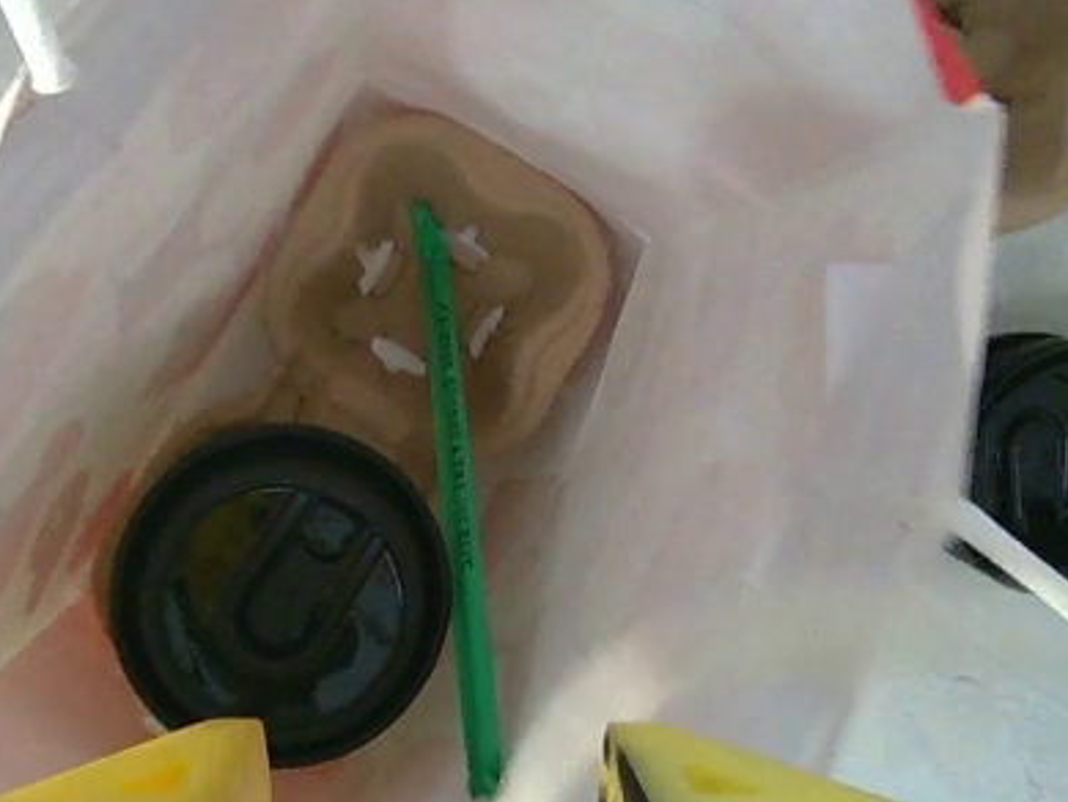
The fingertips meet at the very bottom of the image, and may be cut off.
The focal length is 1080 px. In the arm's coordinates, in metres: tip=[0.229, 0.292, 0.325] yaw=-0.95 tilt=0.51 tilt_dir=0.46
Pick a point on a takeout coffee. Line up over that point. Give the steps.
Takeout coffee: pixel (281, 591)
Spot straight below the gripper: (371, 542)
Error right in the picture ≈ -0.023 m
Error up in the picture ≈ -0.011 m
Picture right, in the arm's axes = (cos(yaw), sin(yaw)) = (cos(-0.95), sin(-0.95)) = (0.582, -0.813)
Picture up, in the arm's axes = (-sin(yaw), cos(yaw)) = (0.813, 0.582)
Move = error right * picture right + error up * picture up = -0.023 * (0.582, -0.813) + (-0.011) * (0.813, 0.582) = (-0.022, 0.012) m
Target = tip + move = (0.229, 0.292) + (-0.022, 0.012) = (0.207, 0.304) m
Length of the move = sqrt((-0.022)^2 + 0.012^2) = 0.025 m
Lined up before moving (within 0.02 m)? 0.025 >= 0.02, so no
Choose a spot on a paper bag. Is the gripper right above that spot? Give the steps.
Paper bag: pixel (731, 119)
Spot straight below the gripper: (371, 542)
Error right in the picture ≈ 0.076 m
Error up in the picture ≈ 0.094 m
Picture right, in the arm's axes = (cos(yaw), sin(yaw)) = (cos(-0.95), sin(-0.95)) = (0.582, -0.813)
Picture up, in the arm's axes = (-sin(yaw), cos(yaw)) = (0.813, 0.582)
Move = error right * picture right + error up * picture up = 0.076 * (0.582, -0.813) + 0.094 * (0.813, 0.582) = (0.121, -0.007) m
Target = tip + move = (0.229, 0.292) + (0.121, -0.007) = (0.350, 0.285) m
Length of the move = sqrt(0.121^2 + (-0.007)^2) = 0.121 m
Lined up (within 0.02 m)? 0.121 >= 0.02, so no
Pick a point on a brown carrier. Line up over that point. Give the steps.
Brown carrier: pixel (514, 243)
Spot straight below the gripper: (371, 542)
Error right in the picture ≈ 0.055 m
Error up in the picture ≈ 0.094 m
Picture right, in the arm's axes = (cos(yaw), sin(yaw)) = (cos(-0.95), sin(-0.95)) = (0.582, -0.813)
Picture up, in the arm's axes = (-sin(yaw), cos(yaw)) = (0.813, 0.582)
Move = error right * picture right + error up * picture up = 0.055 * (0.582, -0.813) + 0.094 * (0.813, 0.582) = (0.108, 0.010) m
Target = tip + move = (0.229, 0.292) + (0.108, 0.010) = (0.337, 0.302) m
Length of the move = sqrt(0.108^2 + 0.010^2) = 0.108 m
Lined up before moving (within 0.02 m)? 0.108 >= 0.02, so no
